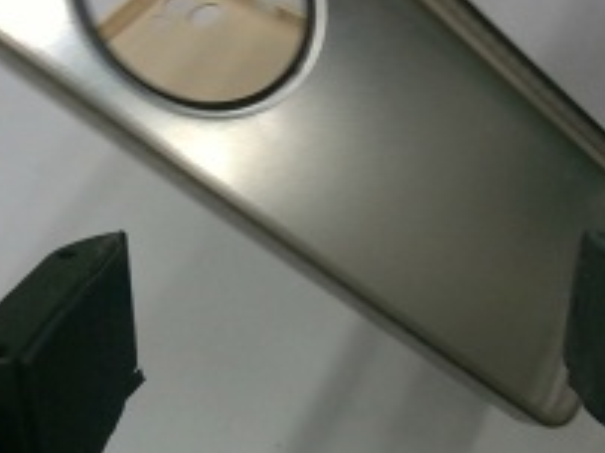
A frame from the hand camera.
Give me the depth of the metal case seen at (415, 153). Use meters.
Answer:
0.161 meters
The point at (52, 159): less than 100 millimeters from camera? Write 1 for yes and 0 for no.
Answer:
0
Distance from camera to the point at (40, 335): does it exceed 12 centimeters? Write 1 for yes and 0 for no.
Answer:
0
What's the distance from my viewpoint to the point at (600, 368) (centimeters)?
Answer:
9.4 centimeters
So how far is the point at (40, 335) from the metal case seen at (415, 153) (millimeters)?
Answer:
110 millimeters
